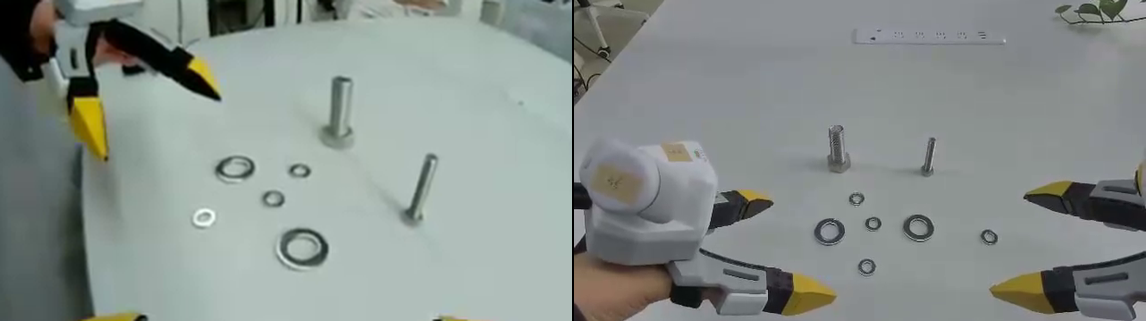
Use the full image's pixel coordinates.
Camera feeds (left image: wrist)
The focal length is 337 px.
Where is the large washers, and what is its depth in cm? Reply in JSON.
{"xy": [301, 247], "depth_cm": 22.8}
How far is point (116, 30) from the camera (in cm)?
27.7
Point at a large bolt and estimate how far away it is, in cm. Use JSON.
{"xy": [338, 114], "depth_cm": 30.2}
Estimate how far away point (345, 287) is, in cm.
20.2
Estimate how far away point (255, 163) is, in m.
0.304
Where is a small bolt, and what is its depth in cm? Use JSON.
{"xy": [420, 190], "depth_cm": 22.3}
